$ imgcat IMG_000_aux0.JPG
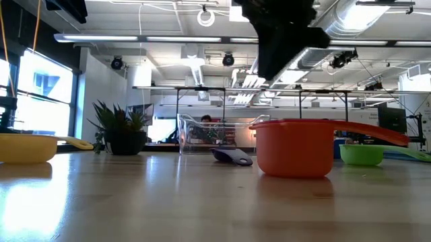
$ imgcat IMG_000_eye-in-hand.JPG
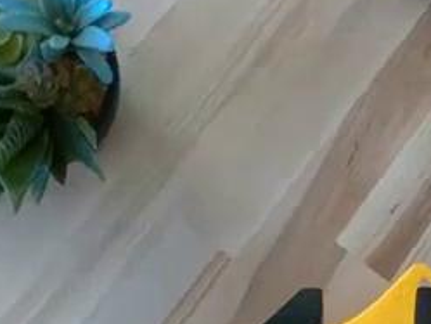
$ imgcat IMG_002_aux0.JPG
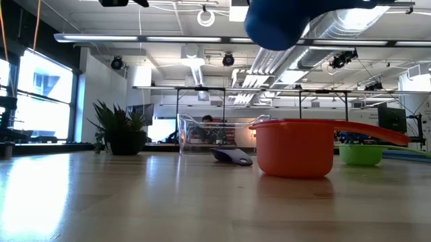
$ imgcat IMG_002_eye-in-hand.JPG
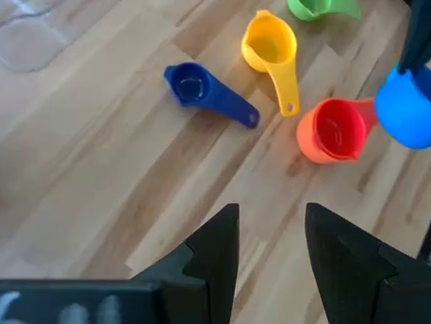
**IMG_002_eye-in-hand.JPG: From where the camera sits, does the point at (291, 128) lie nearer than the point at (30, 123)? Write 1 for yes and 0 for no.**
0

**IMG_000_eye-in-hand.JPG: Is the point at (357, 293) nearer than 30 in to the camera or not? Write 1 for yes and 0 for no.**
1

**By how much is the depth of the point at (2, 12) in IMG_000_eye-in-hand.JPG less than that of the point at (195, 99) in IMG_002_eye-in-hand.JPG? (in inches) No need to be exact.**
4 in.

